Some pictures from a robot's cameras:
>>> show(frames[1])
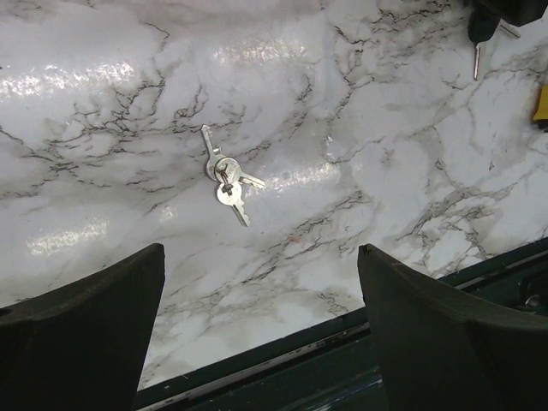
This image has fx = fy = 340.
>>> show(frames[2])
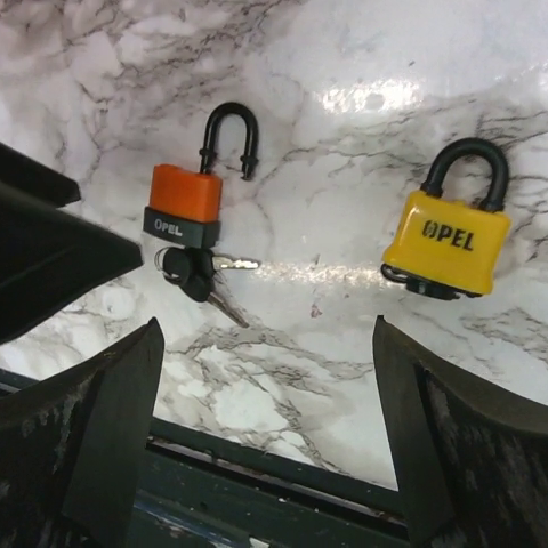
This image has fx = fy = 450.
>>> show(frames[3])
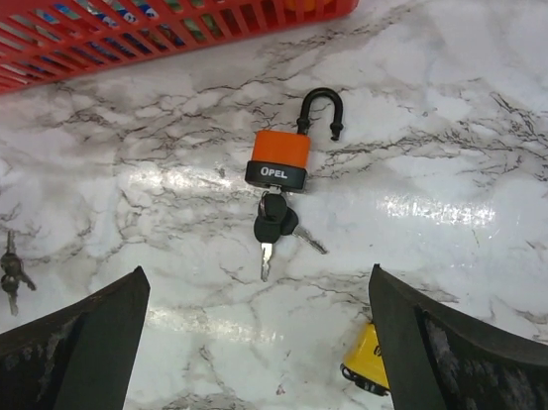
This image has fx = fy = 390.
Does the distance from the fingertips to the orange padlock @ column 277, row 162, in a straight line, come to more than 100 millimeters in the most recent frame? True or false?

True.

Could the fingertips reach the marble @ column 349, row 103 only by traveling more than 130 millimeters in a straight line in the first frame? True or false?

True.

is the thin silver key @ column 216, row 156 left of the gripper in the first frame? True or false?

True.

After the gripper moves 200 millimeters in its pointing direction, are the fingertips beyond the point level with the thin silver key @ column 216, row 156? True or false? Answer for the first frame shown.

True.

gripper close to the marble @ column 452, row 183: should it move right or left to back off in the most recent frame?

left

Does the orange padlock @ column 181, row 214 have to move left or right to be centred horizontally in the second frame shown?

right

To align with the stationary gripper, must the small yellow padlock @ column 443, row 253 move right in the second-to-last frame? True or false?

False.

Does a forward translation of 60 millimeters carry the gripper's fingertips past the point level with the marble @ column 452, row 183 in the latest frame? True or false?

False.

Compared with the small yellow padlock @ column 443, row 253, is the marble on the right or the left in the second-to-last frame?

left

